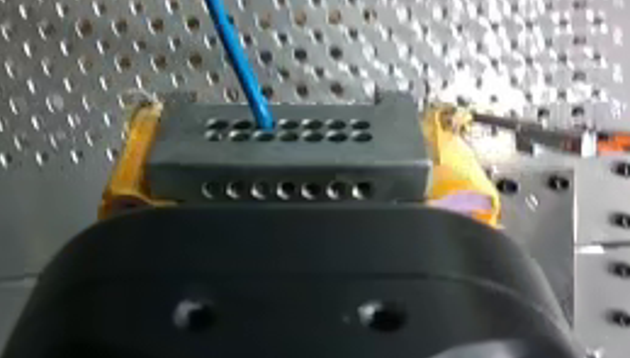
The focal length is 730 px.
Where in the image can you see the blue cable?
[217,6]

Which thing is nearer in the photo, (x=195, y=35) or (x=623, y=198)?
(x=195, y=35)

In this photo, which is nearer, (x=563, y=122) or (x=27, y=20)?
(x=27, y=20)

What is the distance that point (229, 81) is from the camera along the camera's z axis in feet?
1.35

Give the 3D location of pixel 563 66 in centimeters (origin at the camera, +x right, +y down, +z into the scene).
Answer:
(14.3, -6.5, 43.2)

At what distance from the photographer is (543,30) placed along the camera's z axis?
0.43m

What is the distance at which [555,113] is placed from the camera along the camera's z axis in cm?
43.6

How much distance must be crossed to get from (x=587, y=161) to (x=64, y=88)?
307 millimetres

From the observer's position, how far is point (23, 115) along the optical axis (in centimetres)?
40.1

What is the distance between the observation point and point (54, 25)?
1.294ft

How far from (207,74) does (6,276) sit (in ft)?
0.55

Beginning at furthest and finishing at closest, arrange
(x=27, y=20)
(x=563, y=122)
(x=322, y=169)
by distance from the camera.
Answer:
(x=563, y=122)
(x=27, y=20)
(x=322, y=169)

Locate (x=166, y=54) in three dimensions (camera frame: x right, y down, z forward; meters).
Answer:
(-0.083, -0.070, 0.404)

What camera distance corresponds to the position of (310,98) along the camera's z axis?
0.42 m

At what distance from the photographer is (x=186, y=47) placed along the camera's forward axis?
405mm

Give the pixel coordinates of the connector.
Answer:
(288, 144)

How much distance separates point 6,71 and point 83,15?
54 mm

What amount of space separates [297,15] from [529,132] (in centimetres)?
14.3

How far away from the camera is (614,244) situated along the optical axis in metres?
0.45
